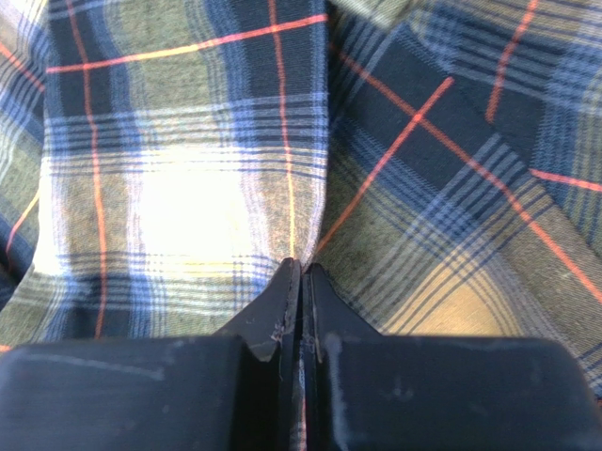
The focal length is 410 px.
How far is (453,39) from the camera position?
13.2cm

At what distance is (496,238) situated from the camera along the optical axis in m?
0.133

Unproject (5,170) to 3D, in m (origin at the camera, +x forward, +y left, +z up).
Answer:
(0.223, 0.163, 0.030)

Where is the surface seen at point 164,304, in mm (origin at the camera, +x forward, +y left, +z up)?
(177, 60, -35)

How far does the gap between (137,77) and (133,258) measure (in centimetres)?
7.7

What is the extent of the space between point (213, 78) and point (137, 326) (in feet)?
0.369

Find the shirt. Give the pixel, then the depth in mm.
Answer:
[436, 244], 139 mm

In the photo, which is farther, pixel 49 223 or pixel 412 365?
pixel 49 223

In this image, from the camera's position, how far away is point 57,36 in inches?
6.99

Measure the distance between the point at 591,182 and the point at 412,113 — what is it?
0.197ft

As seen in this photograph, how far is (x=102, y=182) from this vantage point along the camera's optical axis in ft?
0.582

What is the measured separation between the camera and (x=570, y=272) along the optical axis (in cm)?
12.9

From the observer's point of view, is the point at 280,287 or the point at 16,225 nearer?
the point at 280,287

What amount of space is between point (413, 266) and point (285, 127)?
67mm

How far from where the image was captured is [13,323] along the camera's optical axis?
192 millimetres

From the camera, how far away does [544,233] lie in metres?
0.130

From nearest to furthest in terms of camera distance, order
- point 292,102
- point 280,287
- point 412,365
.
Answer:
point 412,365 < point 280,287 < point 292,102

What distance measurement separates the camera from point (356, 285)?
149 mm
